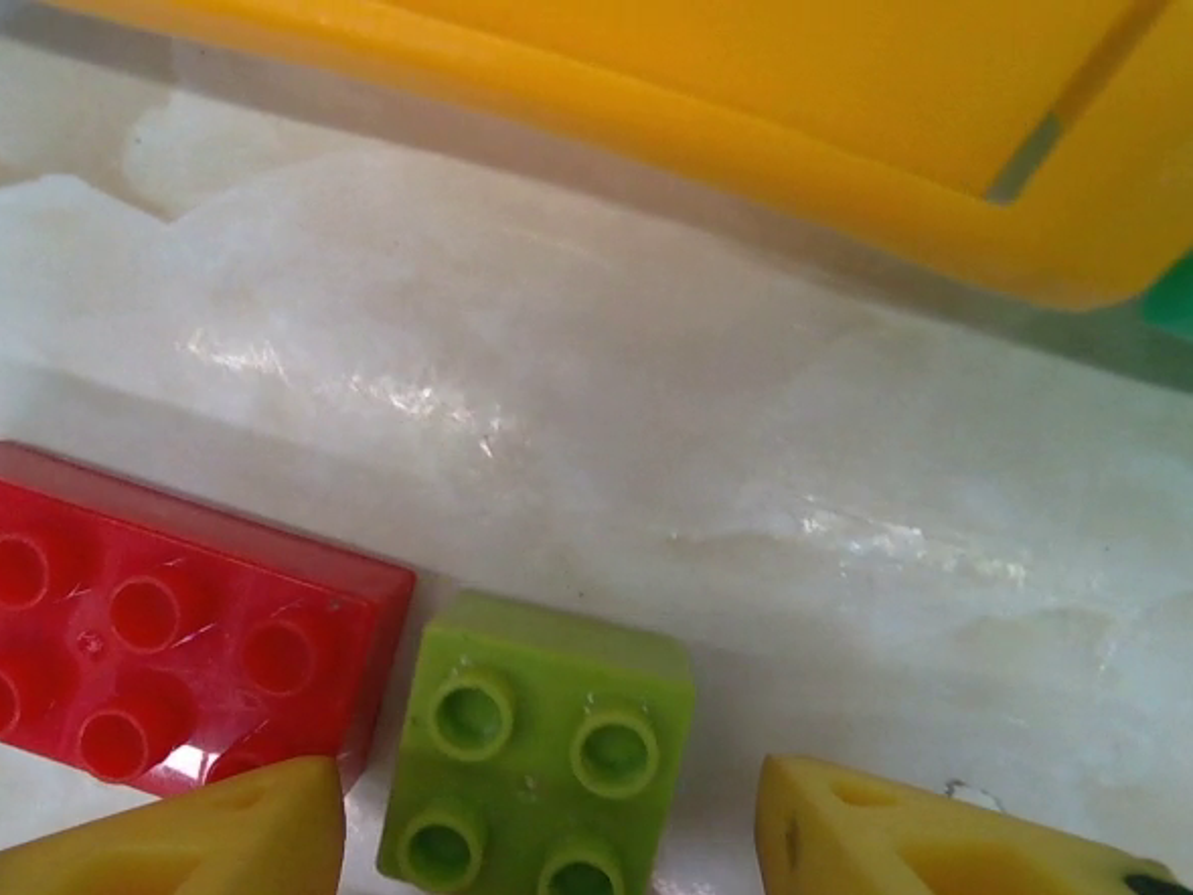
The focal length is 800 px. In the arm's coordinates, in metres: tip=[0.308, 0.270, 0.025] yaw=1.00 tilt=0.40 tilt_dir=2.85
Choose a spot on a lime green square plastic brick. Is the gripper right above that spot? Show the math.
Lime green square plastic brick: pixel (535, 758)
Spot straight below the gripper: (550, 795)
Gap right in the picture ~ -0.002 m
Gap up in the picture ~ 0.006 m
Picture right, in the arm's axes = (cos(yaw), sin(yaw)) = (cos(1.00), sin(1.00)) = (0.540, 0.841)
Picture up, in the arm's axes = (-sin(yaw), cos(yaw)) = (-0.841, 0.540)
Move = gap right * picture right + gap up * picture up = -0.002 * (0.540, 0.841) + 0.006 * (-0.841, 0.540) = (-0.006, 0.002) m
New position = tip + move = (0.308, 0.270) + (-0.006, 0.002) = (0.302, 0.272) m
Distance to move = sqrt((-0.006)**2 + 0.002**2) = 0.006 m
Lined up (within 0.02 m)? 0.006 < 0.02, so yes
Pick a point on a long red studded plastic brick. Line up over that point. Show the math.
Long red studded plastic brick: pixel (120, 618)
Spot straight below the gripper: (550, 795)
Gap right in the picture ~ -0.049 m
Gap up in the picture ~ 0.021 m
Picture right, in the arm's axes = (cos(yaw), sin(yaw)) = (cos(1.00), sin(1.00)) = (0.540, 0.841)
Picture up, in the arm's axes = (-sin(yaw), cos(yaw)) = (-0.841, 0.540)
Move = gap right * picture right + gap up * picture up = -0.049 * (0.540, 0.841) + 0.021 * (-0.841, 0.540) = (-0.044, -0.030) m
New position = tip + move = (0.308, 0.270) + (-0.044, -0.030) = (0.264, 0.240) m
Distance to move = sqrt((-0.044)**2 + (-0.030)**2) = 0.053 m
Lined up before moving (within 0.02 m)? 0.053 >= 0.02, so no
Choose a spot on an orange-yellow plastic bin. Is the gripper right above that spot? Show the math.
Orange-yellow plastic bin: pixel (604, 84)
Spot straight below the gripper: (550, 795)
Gap right in the picture ~ 0.007 m
Gap up in the picture ~ 0.072 m
Picture right, in the arm's axes = (cos(yaw), sin(yaw)) = (cos(1.00), sin(1.00)) = (0.540, 0.841)
Picture up, in the arm's axes = (-sin(yaw), cos(yaw)) = (-0.841, 0.540)
Move = gap right * picture right + gap up * picture up = 0.007 * (0.540, 0.841) + 0.072 * (-0.841, 0.540) = (-0.057, 0.045) m
New position = tip + move = (0.308, 0.270) + (-0.057, 0.045) = (0.251, 0.315) m
Distance to move = sqrt((-0.057)**2 + 0.045**2) = 0.073 m
Lined up (within 0.02 m)? 0.073 >= 0.02, so no
